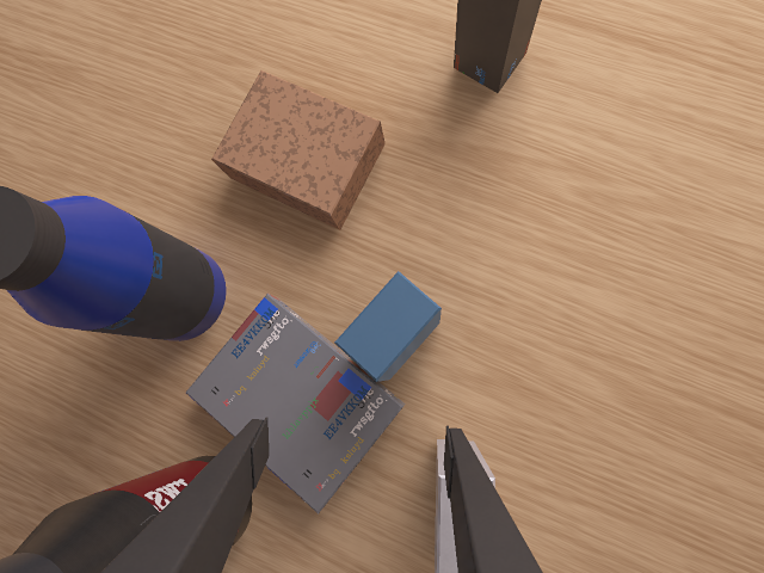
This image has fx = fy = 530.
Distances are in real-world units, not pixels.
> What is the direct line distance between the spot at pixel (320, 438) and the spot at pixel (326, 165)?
13 centimetres
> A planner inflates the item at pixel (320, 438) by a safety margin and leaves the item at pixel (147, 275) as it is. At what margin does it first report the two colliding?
2 centimetres
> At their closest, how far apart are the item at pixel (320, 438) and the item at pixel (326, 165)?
5 centimetres
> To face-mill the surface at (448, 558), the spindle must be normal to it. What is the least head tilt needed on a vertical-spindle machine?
0°
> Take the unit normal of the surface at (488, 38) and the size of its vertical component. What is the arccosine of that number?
90°
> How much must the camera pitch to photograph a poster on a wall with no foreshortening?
79°
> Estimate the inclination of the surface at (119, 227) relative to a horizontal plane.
64°
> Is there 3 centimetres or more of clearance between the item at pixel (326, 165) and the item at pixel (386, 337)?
yep
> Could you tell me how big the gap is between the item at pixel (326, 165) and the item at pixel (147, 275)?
4 centimetres
